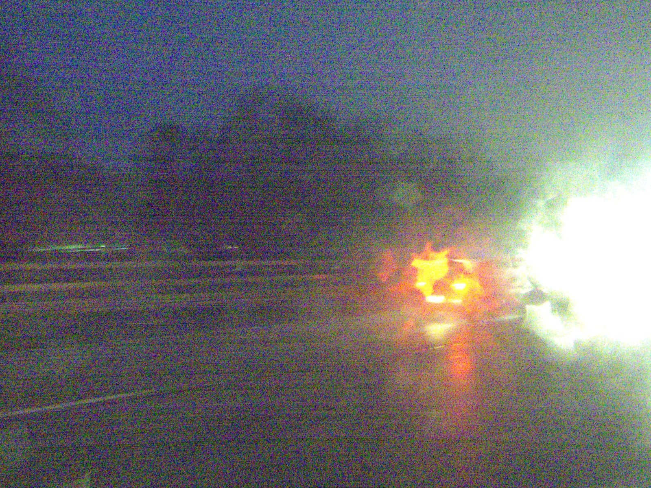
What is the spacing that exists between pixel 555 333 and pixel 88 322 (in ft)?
31.3

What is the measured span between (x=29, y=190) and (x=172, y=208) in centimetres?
2678

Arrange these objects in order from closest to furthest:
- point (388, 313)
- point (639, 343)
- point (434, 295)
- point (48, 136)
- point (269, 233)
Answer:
point (639, 343) → point (434, 295) → point (388, 313) → point (48, 136) → point (269, 233)

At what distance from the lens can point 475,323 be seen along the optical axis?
820 cm

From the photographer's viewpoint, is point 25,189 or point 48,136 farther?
point 48,136

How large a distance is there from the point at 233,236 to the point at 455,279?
38.8m

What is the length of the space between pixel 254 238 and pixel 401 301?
37.9 metres

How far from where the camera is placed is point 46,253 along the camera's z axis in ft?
32.7

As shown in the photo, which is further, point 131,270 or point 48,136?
point 48,136

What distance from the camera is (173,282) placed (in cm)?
974

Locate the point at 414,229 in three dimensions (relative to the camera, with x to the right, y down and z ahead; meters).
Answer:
(10.44, -1.59, 46.13)

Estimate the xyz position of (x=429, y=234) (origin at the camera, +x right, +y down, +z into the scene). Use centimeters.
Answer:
(1198, -110, 4516)

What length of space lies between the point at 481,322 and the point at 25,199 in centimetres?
3472

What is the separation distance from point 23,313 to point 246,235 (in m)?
35.7

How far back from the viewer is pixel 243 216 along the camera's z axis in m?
44.0

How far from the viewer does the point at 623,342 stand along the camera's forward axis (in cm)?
608

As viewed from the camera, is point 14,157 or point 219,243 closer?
point 14,157

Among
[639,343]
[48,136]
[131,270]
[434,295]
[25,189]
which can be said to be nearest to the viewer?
[639,343]

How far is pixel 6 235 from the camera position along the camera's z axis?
99.4 feet

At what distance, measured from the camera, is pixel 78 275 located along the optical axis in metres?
10.6

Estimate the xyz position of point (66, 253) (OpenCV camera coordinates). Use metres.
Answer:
(-6.23, 0.21, 10.15)

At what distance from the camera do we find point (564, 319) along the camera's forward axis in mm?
8413

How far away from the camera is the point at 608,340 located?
6.25 meters
